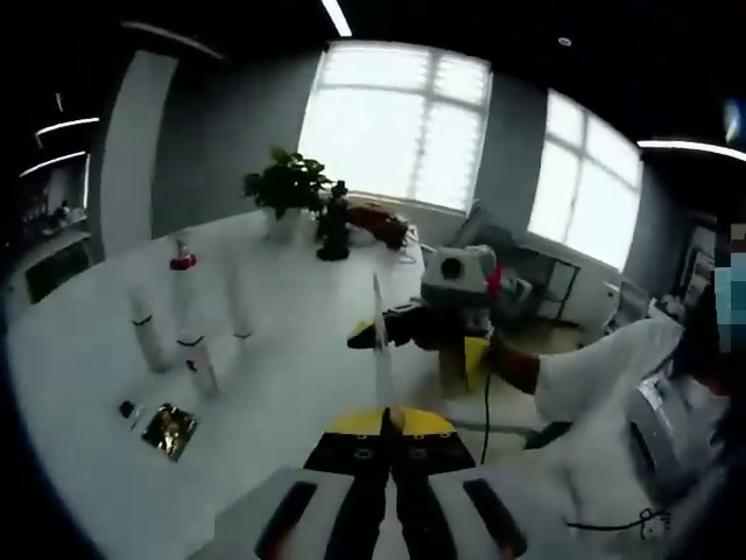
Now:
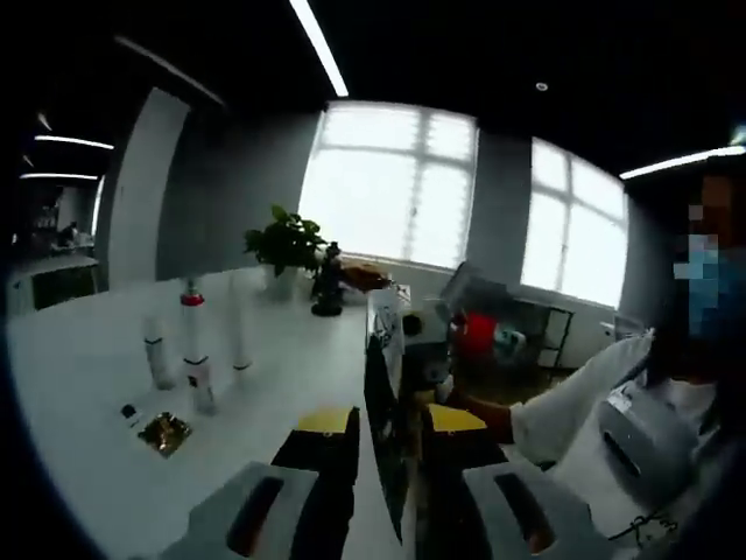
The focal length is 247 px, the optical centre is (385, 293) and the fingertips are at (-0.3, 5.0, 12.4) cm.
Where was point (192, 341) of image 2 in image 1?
[183, 320]
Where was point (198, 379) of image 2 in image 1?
[196, 362]
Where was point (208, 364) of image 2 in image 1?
[204, 343]
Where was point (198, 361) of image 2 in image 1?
[193, 342]
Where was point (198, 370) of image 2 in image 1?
[195, 351]
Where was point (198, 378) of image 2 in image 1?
[196, 361]
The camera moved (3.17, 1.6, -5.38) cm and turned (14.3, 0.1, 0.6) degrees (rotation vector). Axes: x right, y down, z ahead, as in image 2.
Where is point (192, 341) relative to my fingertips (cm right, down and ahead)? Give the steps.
In image 1: (183, 320)
Lens distortion: too large to triangulate
Depth ≈ 23.2 cm
Right of the camera ≈ -23.7 cm
Down from the camera ≈ 5.8 cm
From the fingertips = (right, down, depth) - fingertips = (-23.7, 5.8, 23.2) - (-0.3, 5.0, 12.4) = (-23.4, 0.8, 10.8) cm
Is that point where the fingertips would close? no
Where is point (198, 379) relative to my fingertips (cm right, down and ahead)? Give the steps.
In image 1: (196, 362)
Lens distortion: too large to triangulate
Depth ≈ 23.6 cm
Right of the camera ≈ -24.0 cm
Down from the camera ≈ 11.0 cm
From the fingertips = (right, down, depth) - fingertips = (-24.0, 11.0, 23.6) - (-0.3, 5.0, 12.4) = (-23.7, 6.0, 11.2) cm
Is that point where the fingertips would close? no
